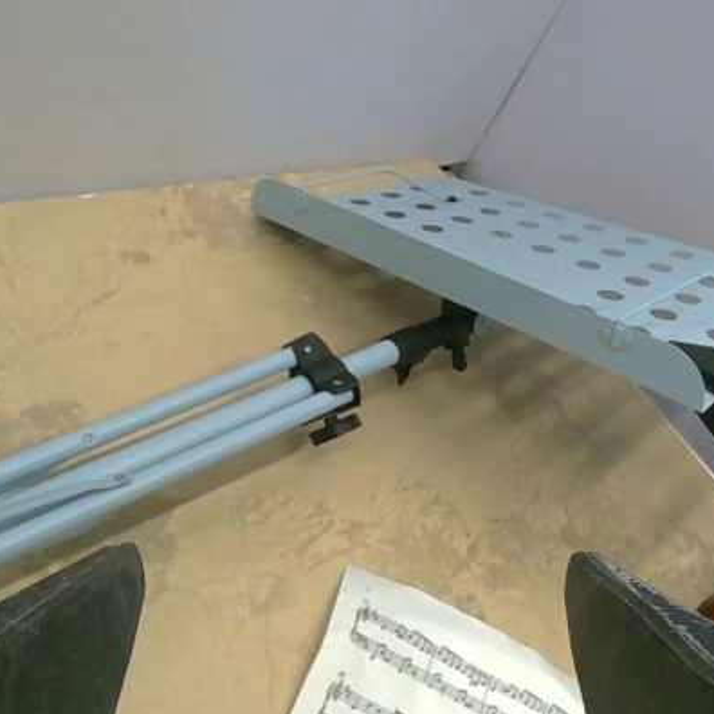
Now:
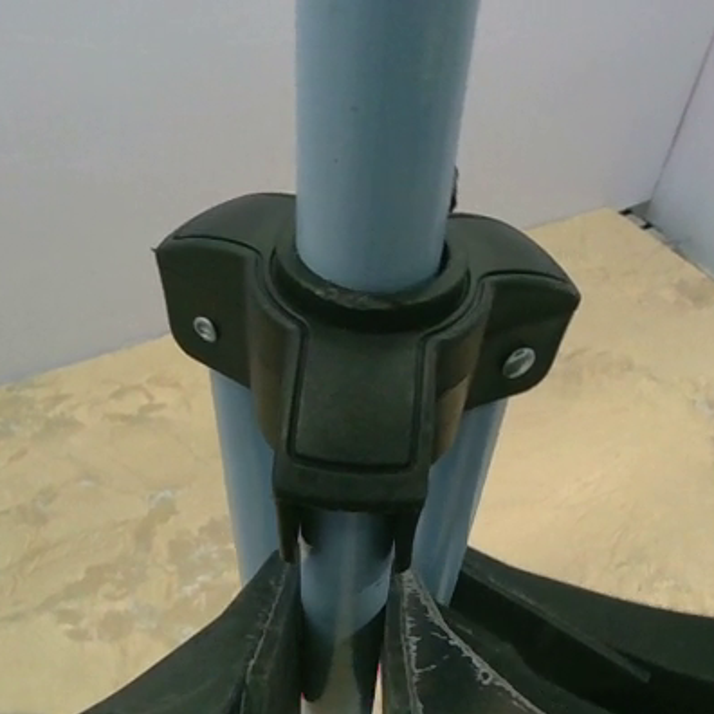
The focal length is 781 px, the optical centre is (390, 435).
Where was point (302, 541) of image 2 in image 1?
moved
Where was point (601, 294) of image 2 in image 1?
hidden
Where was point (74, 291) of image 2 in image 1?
out of view
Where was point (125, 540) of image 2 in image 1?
out of view
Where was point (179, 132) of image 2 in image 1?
out of view
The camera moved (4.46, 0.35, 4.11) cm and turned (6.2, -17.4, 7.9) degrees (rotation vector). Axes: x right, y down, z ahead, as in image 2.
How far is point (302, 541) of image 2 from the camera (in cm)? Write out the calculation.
In image 1: it moved, so can't triangulate
Estimated depth: about 11.6 cm
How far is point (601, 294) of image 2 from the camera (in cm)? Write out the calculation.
In image 1: hidden, so can't triangulate
Estimated depth: about 69.0 cm
